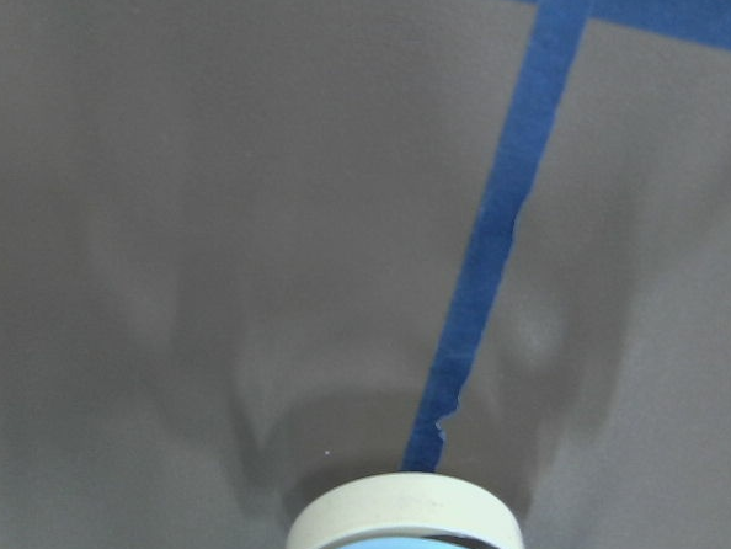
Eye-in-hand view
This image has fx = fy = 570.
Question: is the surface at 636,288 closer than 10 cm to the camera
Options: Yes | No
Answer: No

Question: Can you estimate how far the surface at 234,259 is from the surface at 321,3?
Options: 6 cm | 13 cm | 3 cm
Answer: 6 cm

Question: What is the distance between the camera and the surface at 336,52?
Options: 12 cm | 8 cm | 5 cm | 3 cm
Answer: 12 cm

